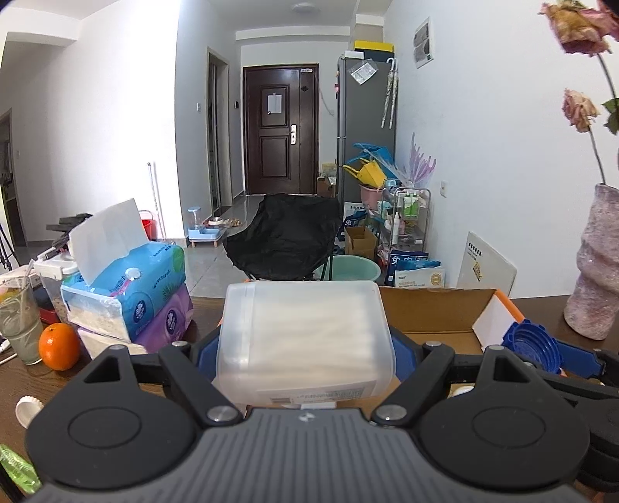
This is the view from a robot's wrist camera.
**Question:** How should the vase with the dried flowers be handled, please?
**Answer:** Hold the vase steady and move it slowly so the dry petals don't fall off.

**Question:** What's the distance to the cardboard box at (433, 310) from the camera position?
**Answer:** Close to 0.34 meters.

**Question:** Roughly how much farther back than the spot at pixel (267, 256) is the spot at pixel (277, 82)?
**Answer:** It's 2.39 meters deeper.

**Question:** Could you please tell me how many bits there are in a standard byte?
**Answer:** Eight bits

**Question:** Find the depth of the spot at (531, 345).
**Answer:** Depth: 0.16 meters.

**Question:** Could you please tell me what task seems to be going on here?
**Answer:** Holding a clear plastic container

**Question:** If I'm looking through this camera, how far away is the spot at pixel (125, 340)?
**Answer:** 0.24 meters from the camera.

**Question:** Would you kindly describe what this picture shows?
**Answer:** A black gripper is at a cluttered table with a translucent plastic container, tissue packs, an orange and a vase of flowers, with a black chair and a dark door in the room behind.

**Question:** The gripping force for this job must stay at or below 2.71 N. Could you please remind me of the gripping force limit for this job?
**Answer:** The gripping force limit is 2.71 N.

